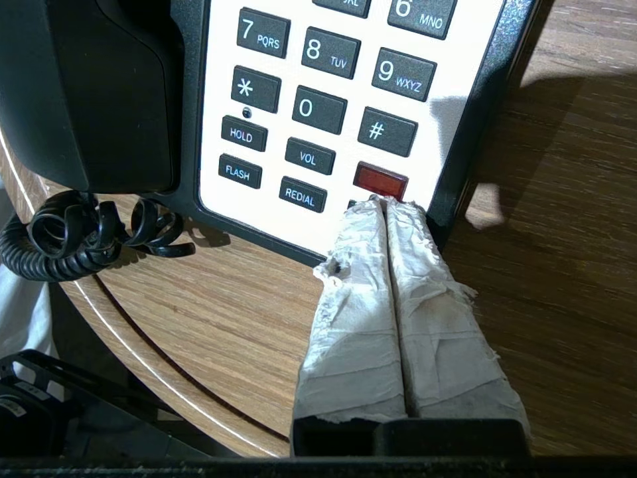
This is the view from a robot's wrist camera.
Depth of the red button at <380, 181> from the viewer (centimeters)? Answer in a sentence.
Measured from the camera, the red button at <380, 181> is 12.4 cm away.
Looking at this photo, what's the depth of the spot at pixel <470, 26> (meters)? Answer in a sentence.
Looking through the camera, the spot at pixel <470, 26> is about 0.100 m away.
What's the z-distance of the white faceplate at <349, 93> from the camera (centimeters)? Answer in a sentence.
The distance from the camera to the white faceplate at <349, 93> is 11.7 cm.
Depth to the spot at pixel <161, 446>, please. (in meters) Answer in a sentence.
From the viewpoint of this photo, the spot at pixel <161, 446> is 0.406 m away.
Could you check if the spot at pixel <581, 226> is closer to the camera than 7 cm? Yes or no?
no
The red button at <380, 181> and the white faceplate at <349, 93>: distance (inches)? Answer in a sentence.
The real-world distance between the red button at <380, 181> and the white faceplate at <349, 93> is approximately 1.0 in.
